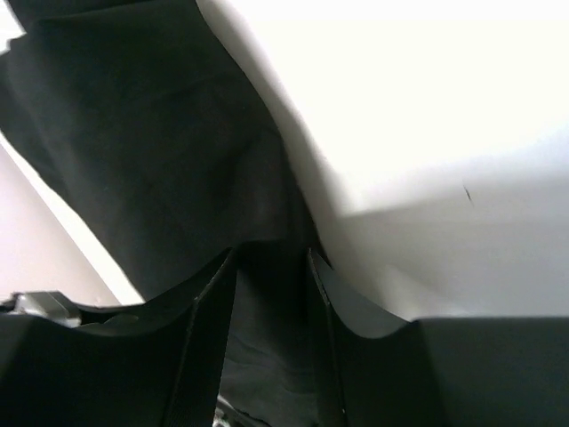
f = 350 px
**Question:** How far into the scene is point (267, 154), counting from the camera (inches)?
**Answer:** 5.4 in.

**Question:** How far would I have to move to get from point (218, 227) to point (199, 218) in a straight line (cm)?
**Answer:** 1.2 cm.

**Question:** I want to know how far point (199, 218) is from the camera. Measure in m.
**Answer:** 0.170 m.

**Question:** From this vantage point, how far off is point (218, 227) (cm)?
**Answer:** 16.5 cm.

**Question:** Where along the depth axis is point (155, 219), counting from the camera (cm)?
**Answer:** 19.2 cm.

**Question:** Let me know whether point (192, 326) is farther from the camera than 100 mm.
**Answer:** No.

